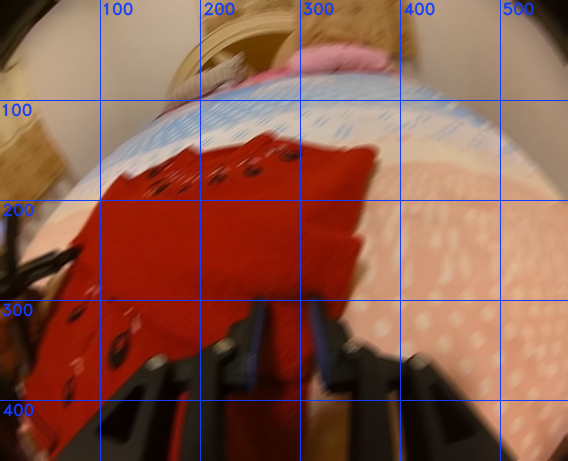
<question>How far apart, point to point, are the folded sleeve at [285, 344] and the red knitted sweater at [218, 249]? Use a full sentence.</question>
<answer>Measured in 3D, the distance from the folded sleeve at [285, 344] to the red knitted sweater at [218, 249] is 7.4cm.</answer>
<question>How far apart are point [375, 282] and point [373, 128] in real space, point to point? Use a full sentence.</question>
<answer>Between point [375, 282] and point [373, 128], the distance is 25.4cm.</answer>
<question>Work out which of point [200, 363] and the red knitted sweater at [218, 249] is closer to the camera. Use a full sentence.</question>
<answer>Out of point [200, 363] and the red knitted sweater at [218, 249], closest to the camera is point [200, 363].</answer>
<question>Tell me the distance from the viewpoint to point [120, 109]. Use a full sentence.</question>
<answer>The distance from the camera to point [120, 109] is 157.2cm.</answer>
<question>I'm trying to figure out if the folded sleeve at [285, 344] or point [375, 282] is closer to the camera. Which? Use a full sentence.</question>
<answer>Of the folded sleeve at [285, 344] and point [375, 282], nearest the camera position is the folded sleeve at [285, 344].</answer>
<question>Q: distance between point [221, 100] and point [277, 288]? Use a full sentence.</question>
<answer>Point [277, 288] lies at a distance from point [221, 100] of about 96.7cm.</answer>
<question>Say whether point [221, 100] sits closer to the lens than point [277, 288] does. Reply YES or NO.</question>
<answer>NO</answer>
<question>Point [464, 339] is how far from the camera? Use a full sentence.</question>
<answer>From where the picture was taken, point [464, 339] is about 7.9cm away.</answer>
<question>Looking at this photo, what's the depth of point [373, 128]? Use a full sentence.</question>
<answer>The distance from the camera to point [373, 128] is 28.4cm.</answer>
